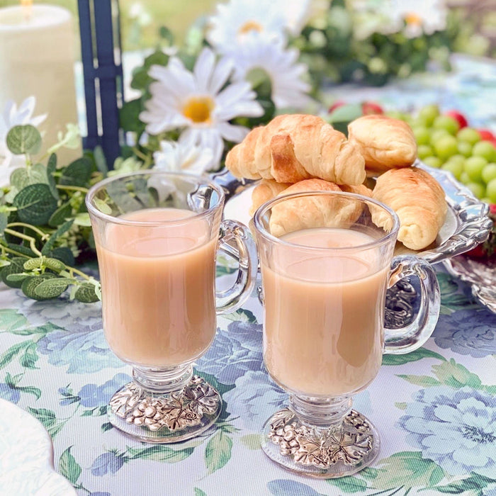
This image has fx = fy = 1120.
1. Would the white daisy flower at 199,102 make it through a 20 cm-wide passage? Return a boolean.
true
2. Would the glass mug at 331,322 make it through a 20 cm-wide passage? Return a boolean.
true
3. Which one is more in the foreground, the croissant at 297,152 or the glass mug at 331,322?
the glass mug
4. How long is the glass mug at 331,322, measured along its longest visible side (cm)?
16.8 cm
